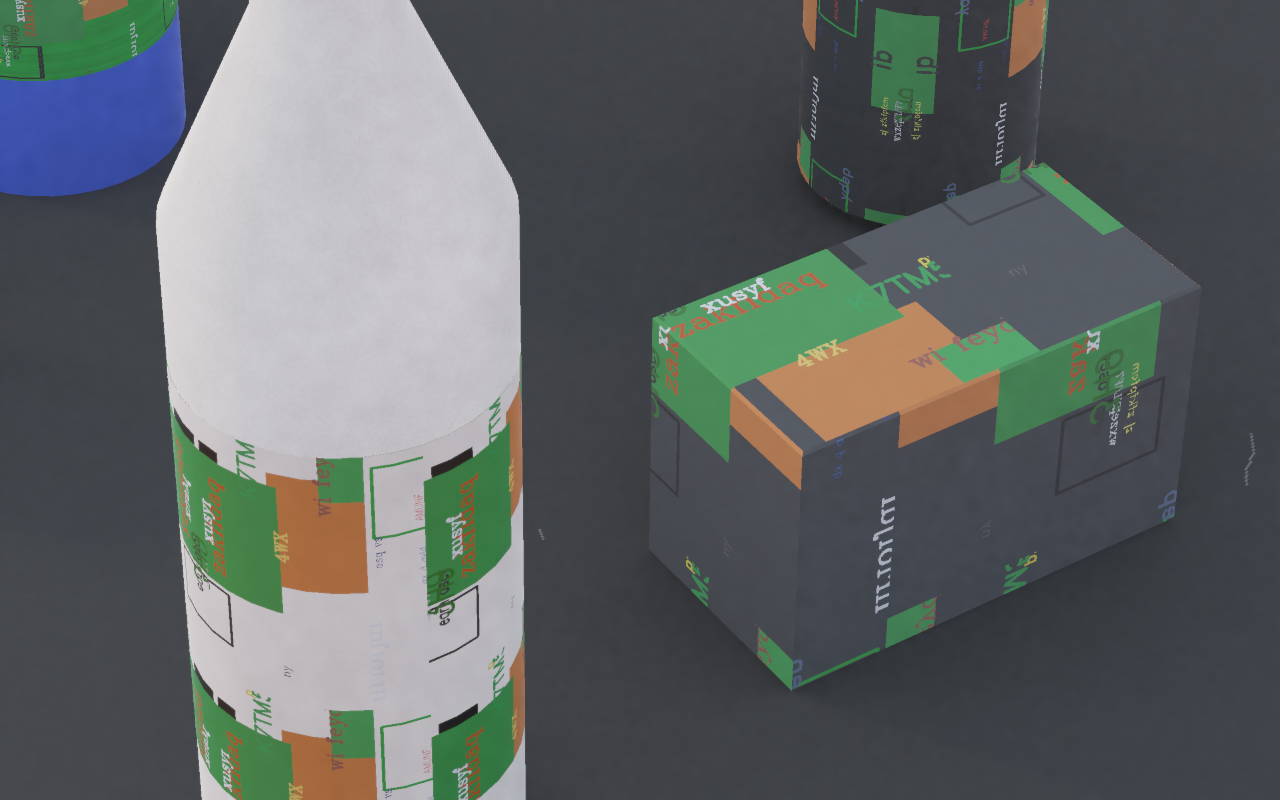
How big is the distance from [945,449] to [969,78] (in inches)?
6.52

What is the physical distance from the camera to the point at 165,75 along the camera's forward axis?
3.861 feet

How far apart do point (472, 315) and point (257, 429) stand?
0.168 feet

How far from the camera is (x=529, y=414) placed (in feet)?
3.607

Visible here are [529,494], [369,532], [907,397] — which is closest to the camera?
[369,532]

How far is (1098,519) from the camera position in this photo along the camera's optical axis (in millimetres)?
1049

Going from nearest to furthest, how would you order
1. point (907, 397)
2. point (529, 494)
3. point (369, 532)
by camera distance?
1. point (369, 532)
2. point (907, 397)
3. point (529, 494)

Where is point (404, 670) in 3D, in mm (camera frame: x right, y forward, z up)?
(-51, 890, -59)

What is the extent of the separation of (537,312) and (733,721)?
0.172 metres

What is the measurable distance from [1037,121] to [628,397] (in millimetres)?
153

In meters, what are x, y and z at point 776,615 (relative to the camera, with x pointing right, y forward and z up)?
(0.034, 1.007, -0.053)

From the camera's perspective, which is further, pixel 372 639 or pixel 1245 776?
pixel 1245 776

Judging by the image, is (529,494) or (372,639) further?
(529,494)

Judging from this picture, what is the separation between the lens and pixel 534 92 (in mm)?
1218

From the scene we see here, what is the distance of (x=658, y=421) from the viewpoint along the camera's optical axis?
102.5 centimetres

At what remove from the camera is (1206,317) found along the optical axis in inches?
44.71

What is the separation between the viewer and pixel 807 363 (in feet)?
3.260

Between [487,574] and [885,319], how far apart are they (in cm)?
16.1

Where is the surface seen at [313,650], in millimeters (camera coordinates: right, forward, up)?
(-71, 884, -54)

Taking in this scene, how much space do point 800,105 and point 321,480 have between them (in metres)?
0.350

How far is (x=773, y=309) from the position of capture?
3.314ft

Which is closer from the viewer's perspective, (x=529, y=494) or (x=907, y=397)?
(x=907, y=397)

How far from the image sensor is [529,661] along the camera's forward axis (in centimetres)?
102.3
